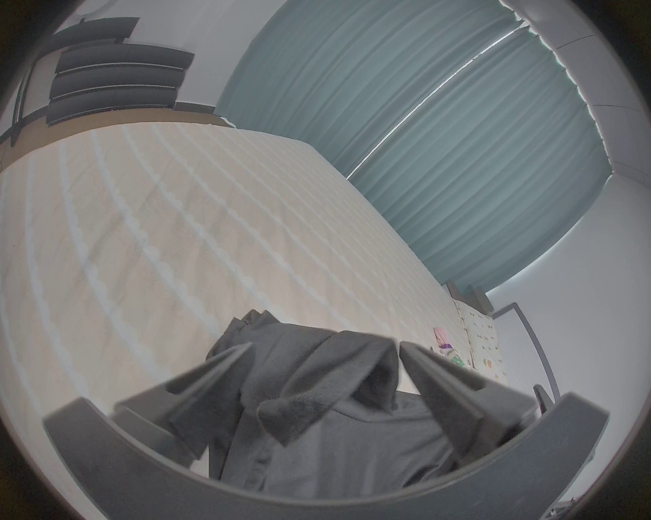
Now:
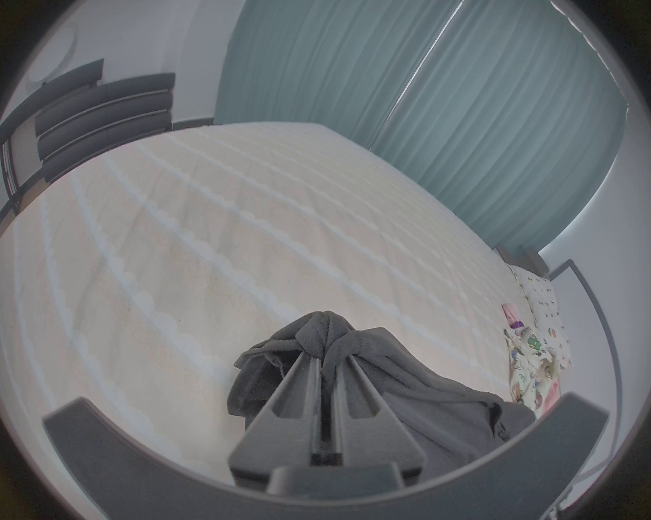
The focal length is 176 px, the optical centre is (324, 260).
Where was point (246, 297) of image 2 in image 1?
[223, 266]
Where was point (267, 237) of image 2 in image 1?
[244, 231]
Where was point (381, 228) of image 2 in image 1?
[331, 244]
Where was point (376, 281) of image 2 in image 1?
[316, 279]
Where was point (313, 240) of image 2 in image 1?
[275, 241]
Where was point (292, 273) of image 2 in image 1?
[256, 258]
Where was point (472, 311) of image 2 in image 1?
[397, 322]
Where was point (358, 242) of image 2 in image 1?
[309, 250]
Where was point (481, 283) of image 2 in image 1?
[415, 305]
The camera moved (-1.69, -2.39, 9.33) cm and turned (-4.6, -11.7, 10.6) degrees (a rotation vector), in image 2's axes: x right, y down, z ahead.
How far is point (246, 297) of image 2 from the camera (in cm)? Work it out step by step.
In image 1: (223, 266)
Lens distortion: too large to triangulate
Depth ≈ 15.6 cm
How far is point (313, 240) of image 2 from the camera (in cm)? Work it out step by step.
In image 1: (275, 241)
Lens distortion: small
With the camera's turn undone = (275, 241) rotated by (4.6, 11.7, -10.6) degrees = (308, 233)
Disparity in y = 233 − 240 = -7 px, too small to triangulate
Depth ≈ 23.9 cm
